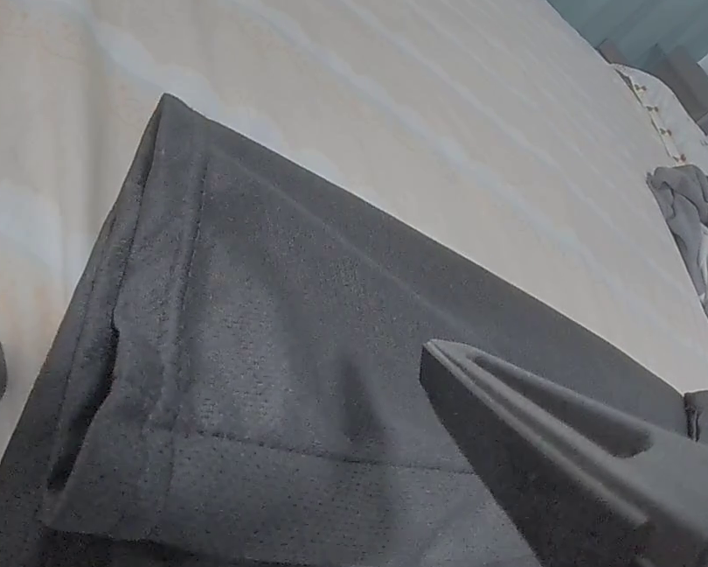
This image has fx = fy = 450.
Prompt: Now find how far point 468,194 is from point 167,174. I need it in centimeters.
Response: around 17.0 cm

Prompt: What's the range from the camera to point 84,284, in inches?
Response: around 3.8 in

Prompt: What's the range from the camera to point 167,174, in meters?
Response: around 0.121 m

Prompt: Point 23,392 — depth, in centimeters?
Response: around 8.1 cm

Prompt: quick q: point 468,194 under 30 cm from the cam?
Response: yep

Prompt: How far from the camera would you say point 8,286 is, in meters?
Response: around 0.082 m

